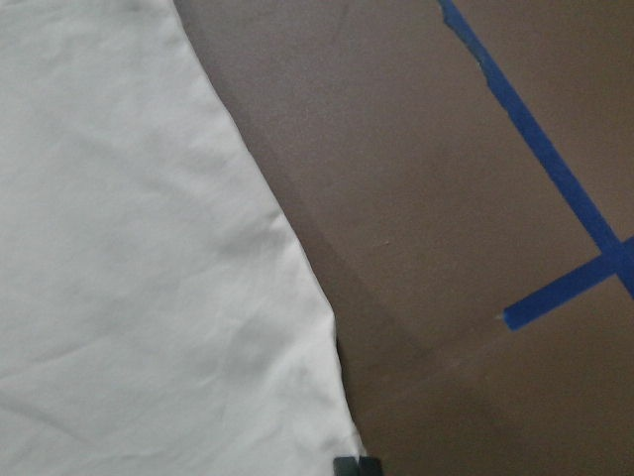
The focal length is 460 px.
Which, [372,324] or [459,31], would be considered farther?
[459,31]

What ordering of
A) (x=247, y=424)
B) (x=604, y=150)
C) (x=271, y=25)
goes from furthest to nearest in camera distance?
(x=271, y=25) → (x=604, y=150) → (x=247, y=424)

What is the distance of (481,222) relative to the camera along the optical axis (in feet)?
0.684

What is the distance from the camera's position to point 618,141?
0.214m

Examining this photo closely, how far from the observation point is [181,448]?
0.631ft

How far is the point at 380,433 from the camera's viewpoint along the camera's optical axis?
0.191 metres

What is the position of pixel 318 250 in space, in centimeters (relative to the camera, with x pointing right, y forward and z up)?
(0.0, 21.0, -0.6)

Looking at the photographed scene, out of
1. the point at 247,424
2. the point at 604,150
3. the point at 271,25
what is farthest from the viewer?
the point at 271,25

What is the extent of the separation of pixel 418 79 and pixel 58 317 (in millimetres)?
203

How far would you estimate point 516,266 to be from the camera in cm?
20.3

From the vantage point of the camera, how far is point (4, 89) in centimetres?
23.4

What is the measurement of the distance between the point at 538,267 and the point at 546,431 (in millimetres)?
68

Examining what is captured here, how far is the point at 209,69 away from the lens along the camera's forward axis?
0.233m

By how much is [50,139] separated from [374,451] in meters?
0.211

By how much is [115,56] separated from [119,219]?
0.291 ft

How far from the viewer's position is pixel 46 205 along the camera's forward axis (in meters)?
0.219

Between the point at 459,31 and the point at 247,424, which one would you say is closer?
the point at 247,424

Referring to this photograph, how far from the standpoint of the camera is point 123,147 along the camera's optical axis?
22.4cm

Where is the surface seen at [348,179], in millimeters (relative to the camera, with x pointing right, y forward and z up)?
(14, 216, 27)

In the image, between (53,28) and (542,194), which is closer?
(542,194)

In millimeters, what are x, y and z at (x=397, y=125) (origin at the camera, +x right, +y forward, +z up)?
(38, 221, 54)

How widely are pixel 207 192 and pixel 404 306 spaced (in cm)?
10.5

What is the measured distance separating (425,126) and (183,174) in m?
0.118
